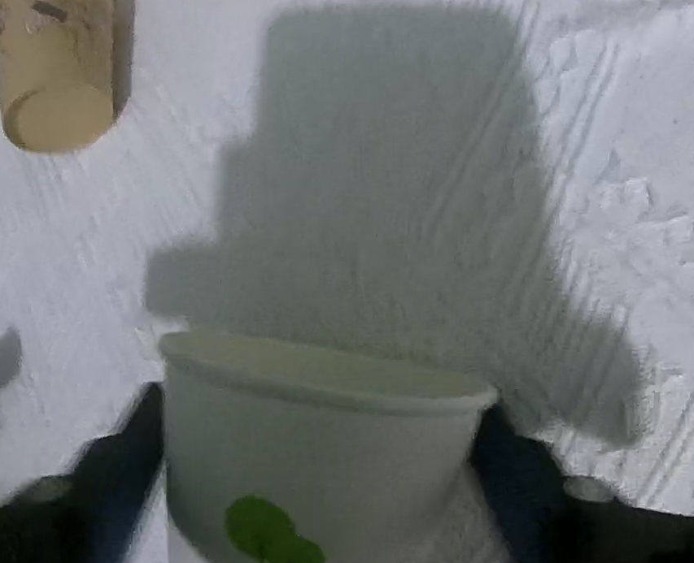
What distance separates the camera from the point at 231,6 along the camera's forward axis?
0.21 meters

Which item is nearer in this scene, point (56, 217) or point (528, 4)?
point (528, 4)

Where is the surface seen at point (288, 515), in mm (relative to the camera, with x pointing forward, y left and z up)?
(77, 9, -40)

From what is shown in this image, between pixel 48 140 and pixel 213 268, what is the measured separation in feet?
0.39

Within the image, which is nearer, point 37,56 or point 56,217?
point 37,56

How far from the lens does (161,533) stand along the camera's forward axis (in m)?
0.16

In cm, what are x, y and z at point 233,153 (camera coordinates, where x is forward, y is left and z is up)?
(18.3, 4.3, 4.9)

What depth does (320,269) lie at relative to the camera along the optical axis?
0.521 ft

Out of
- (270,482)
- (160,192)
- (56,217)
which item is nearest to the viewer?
(270,482)

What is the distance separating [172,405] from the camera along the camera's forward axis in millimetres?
89

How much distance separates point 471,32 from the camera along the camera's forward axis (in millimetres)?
157

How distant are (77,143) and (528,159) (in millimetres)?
205

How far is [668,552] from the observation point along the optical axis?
6.3cm

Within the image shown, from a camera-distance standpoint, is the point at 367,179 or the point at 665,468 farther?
the point at 367,179

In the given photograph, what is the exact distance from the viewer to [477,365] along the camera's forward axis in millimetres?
135

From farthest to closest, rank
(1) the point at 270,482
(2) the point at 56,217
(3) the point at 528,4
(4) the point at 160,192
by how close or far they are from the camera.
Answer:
(2) the point at 56,217 → (4) the point at 160,192 → (3) the point at 528,4 → (1) the point at 270,482

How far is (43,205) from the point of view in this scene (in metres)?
0.22

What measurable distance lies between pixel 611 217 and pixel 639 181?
0.049 feet

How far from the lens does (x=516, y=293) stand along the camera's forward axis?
13.5 cm

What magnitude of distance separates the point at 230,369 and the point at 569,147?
11.8 centimetres

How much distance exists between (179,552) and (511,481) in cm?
6.9

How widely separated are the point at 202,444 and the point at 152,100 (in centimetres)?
18.2

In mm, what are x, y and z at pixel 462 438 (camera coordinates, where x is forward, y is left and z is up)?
(93, -23, -31)
